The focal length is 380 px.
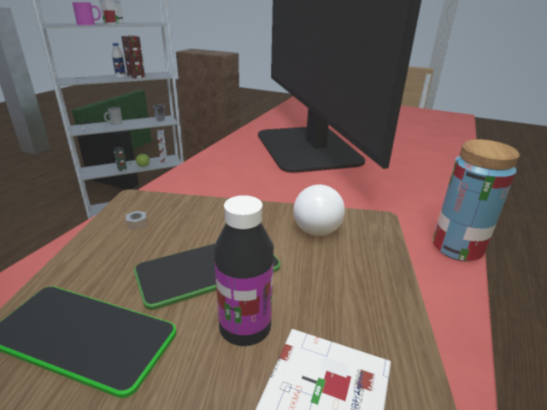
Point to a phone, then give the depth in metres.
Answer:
(84, 340), 0.334 metres

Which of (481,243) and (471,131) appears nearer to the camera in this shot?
(481,243)

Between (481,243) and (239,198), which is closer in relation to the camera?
(239,198)

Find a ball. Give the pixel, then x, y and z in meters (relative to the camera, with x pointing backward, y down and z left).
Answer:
[319, 210], at (-0.462, 0.007, -0.056)

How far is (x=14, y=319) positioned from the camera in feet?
1.155

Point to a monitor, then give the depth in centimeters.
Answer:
(340, 79), 58.5 centimeters

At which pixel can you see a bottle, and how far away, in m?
(244, 273), 0.301 m

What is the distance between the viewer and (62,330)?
13.52 inches

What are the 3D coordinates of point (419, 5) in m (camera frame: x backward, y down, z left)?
(-0.401, -0.212, -0.154)

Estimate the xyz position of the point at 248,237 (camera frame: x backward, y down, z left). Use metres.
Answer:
(-0.296, 0.026, 0.020)

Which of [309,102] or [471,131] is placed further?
[471,131]

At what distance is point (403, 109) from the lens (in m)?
1.053

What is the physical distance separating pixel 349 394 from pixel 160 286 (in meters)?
0.240

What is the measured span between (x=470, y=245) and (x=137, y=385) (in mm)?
384

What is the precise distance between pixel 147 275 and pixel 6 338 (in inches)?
5.30

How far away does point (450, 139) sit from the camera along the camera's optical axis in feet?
2.782

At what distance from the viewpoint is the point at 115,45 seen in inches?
76.53

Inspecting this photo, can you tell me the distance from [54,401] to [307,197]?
1.063 ft

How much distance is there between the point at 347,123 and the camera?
1.897 ft

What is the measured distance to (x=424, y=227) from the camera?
52.9 centimetres

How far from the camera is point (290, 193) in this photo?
1.989 feet
